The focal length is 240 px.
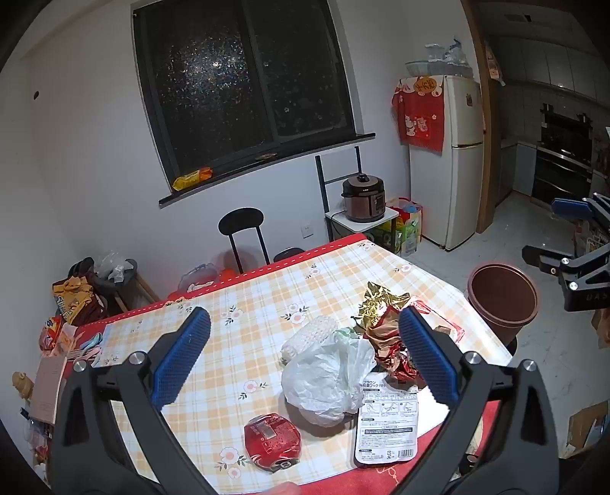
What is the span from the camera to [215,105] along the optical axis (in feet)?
3.980

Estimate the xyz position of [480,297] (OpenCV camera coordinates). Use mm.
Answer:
(595, 183, 620)

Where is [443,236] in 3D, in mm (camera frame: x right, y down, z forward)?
(1132, -64, 1684)

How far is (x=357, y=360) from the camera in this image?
29.2 cm

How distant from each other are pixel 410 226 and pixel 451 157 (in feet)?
2.057

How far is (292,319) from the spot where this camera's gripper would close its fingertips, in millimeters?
460

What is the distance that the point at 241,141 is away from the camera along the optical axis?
1394 mm

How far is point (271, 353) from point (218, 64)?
1.579 metres

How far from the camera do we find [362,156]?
168.7cm

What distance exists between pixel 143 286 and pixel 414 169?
218.2 cm

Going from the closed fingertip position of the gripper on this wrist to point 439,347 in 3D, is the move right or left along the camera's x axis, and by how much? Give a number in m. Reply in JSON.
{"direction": "right", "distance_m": 0.053}

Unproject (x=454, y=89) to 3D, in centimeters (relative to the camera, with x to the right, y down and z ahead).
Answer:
(95.0, -98.9, 102.5)

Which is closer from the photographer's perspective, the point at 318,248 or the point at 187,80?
the point at 318,248

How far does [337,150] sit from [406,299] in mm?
1338

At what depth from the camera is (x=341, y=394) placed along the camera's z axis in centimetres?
27.9

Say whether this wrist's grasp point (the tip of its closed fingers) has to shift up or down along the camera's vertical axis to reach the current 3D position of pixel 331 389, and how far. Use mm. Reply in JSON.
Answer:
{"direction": "down", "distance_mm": 171}

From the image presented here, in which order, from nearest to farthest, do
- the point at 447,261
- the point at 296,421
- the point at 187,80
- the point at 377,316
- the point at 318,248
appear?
the point at 296,421 → the point at 377,316 → the point at 318,248 → the point at 187,80 → the point at 447,261

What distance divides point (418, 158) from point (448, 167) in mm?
292

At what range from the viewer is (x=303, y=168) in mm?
1536

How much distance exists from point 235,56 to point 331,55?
2.423ft

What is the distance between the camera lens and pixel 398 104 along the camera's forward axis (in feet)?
4.953

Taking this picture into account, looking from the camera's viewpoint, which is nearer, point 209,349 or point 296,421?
point 296,421

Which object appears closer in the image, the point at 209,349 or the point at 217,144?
the point at 209,349

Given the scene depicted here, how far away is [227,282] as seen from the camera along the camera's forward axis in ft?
2.437

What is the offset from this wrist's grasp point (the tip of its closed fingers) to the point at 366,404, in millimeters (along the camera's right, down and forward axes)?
(101, 232, 183)

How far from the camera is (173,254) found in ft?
4.420

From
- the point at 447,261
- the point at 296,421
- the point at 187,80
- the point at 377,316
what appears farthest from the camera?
the point at 447,261
